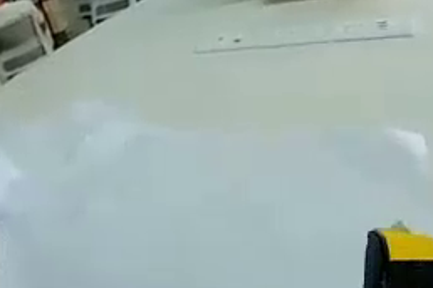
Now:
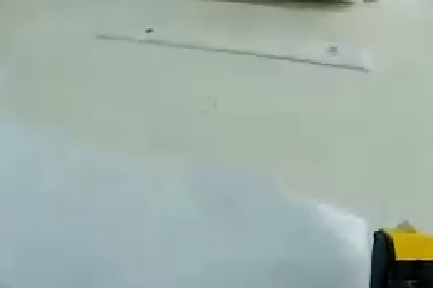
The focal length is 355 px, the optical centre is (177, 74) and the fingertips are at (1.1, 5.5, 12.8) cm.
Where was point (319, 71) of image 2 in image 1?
[374, 45]
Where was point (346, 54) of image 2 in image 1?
[396, 25]
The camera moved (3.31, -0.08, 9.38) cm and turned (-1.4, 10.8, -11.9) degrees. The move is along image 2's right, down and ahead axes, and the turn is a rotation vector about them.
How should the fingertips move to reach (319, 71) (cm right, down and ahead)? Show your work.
Same point in image 1: (374, 45)
Lens distortion: too large to triangulate
Depth ≈ 28.6 cm
Right of the camera ≈ 12.1 cm
Down from the camera ≈ -0.3 cm
Offset = (right, down, depth) − fingertips = (12.1, -0.3, 28.6) − (1.1, 5.5, 12.8) = (11.0, -5.8, 15.8) cm
Between the fingers? no
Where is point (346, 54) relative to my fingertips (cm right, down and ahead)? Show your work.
Same point in image 1: (396, 25)
Lens distortion: too large to triangulate
Depth ≈ 31.5 cm
Right of the camera ≈ 16.3 cm
Down from the camera ≈ -2.0 cm
Offset = (right, down, depth) − fingertips = (16.3, -2.0, 31.5) − (1.1, 5.5, 12.8) = (15.2, -7.5, 18.7) cm
Between the fingers? no
